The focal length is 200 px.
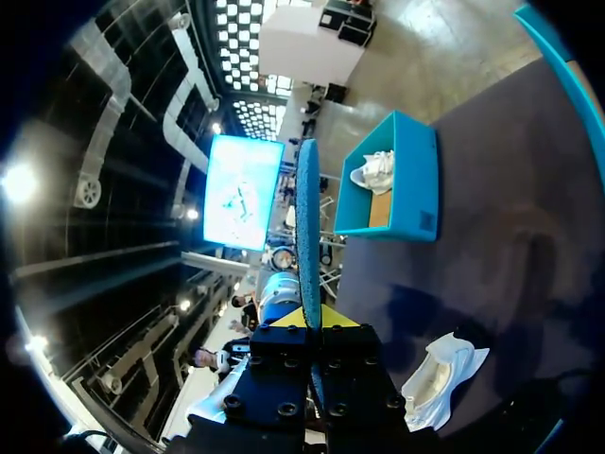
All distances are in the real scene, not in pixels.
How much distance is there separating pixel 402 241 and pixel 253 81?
6985mm

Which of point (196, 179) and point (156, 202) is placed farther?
point (196, 179)

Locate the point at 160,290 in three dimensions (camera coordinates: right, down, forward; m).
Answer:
(-4.453, 1.667, 4.240)

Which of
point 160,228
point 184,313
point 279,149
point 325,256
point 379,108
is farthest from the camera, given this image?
point 184,313

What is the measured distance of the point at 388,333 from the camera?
498 millimetres

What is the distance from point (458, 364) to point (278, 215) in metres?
4.241

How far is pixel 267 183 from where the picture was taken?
1.632m

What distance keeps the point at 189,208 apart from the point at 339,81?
19.371 feet

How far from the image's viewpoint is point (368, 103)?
2907 mm

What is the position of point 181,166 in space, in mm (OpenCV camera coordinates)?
(-3912, -1920, 4642)

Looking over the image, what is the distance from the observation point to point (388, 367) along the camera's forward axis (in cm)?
44.4

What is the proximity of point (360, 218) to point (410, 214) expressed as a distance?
36.9 centimetres

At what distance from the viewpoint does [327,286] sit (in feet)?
10.033

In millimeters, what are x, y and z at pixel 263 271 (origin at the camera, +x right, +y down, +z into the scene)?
(-882, 660, 3225)

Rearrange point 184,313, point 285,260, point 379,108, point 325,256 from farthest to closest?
point 184,313, point 325,256, point 285,260, point 379,108

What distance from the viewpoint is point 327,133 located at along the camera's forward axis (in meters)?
5.405

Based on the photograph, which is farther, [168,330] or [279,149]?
[168,330]

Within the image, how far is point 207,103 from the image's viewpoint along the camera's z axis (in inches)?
182.34

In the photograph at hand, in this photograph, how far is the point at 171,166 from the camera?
419.7 centimetres

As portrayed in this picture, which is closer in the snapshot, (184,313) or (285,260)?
(285,260)

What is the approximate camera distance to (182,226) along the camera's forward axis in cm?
521.0

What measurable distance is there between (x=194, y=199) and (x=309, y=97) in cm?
504.8

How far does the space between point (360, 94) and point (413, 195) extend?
13.356 ft
